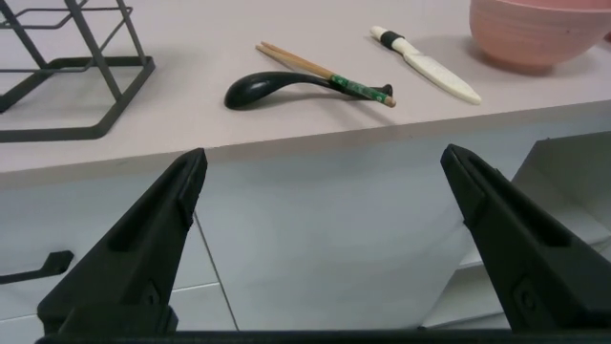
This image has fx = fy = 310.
Point to a spoon.
(254, 89)
Measure the straight-line distance from the spot at (34, 192) to the spot at (241, 33). Say it as you would aloud.
thirteen inches
